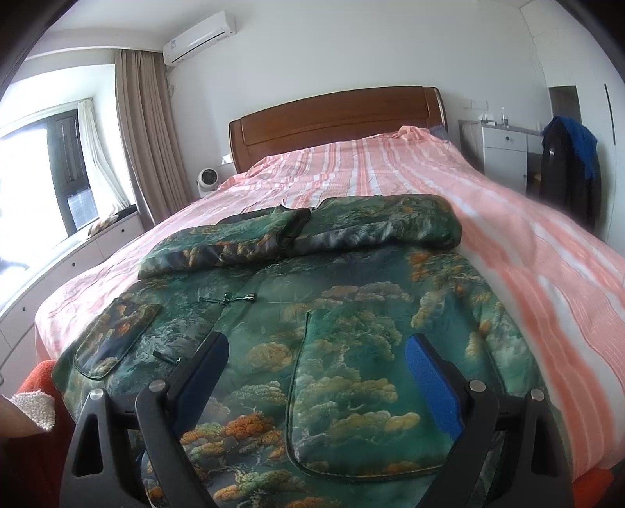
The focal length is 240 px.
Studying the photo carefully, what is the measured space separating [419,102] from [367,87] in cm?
46.8

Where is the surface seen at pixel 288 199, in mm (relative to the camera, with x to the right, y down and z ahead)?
(-80, -222, 771)

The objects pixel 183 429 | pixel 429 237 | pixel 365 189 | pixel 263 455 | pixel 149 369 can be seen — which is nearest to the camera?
pixel 183 429

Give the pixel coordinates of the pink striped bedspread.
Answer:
(390, 164)

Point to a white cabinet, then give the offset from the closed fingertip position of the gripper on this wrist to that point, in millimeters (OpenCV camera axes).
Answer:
[504,152], offset (1366, -844, 1019)

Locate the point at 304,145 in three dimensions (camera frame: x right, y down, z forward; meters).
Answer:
(-0.067, -1.008, 1.820)

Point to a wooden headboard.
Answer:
(335,117)

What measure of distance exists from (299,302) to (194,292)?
0.155m

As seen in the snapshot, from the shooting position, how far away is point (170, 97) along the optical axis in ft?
6.376

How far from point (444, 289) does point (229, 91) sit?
2619 millimetres

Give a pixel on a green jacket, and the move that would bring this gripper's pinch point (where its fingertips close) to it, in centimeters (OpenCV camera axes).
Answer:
[332,320], offset (1.4, 0.6, 5.4)

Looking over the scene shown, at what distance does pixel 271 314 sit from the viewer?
21.1 cm

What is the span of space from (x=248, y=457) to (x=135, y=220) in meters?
2.570

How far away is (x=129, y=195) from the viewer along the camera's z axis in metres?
1.975

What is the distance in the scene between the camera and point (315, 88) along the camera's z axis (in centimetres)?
169.0

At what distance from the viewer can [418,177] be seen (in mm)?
790

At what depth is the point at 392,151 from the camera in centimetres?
142.8

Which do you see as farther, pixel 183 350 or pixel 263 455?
pixel 183 350

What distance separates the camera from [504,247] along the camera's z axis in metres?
0.272

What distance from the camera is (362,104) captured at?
1.573m

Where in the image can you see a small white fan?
(206, 181)

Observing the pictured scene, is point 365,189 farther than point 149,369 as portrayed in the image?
Yes
